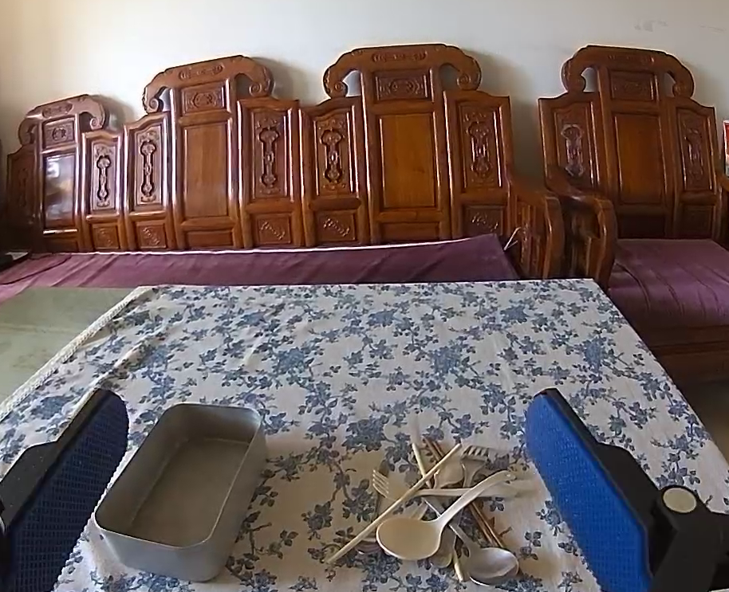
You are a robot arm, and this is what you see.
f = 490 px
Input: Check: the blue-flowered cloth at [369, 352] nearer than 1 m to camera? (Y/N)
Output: Y
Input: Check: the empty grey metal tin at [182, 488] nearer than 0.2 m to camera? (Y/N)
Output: N
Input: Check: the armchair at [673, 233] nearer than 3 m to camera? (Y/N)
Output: Y
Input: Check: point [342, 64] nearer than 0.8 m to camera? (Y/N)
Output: N
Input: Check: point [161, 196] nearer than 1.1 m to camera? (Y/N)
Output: N
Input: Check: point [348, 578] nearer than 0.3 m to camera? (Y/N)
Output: N
